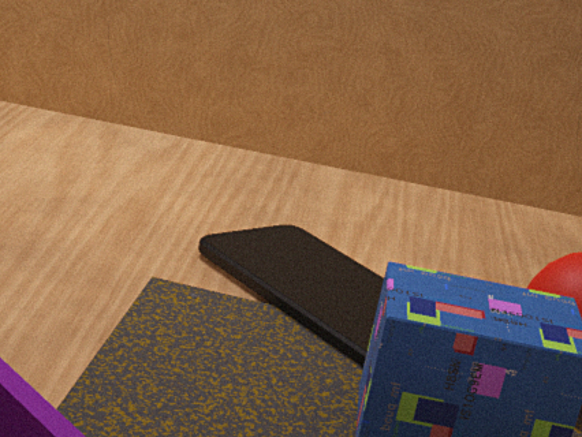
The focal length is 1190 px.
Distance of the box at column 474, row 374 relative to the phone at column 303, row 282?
6.3 inches
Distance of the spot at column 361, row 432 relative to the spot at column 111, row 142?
14.7 inches
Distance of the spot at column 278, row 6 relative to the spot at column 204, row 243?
8.8 inches
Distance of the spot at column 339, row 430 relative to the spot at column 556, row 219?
14.2 inches
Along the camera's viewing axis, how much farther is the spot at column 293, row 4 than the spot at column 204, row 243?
6.2 inches
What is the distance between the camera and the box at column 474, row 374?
17.9 inches
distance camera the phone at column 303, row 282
23.6 inches
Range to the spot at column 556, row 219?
31.4 inches
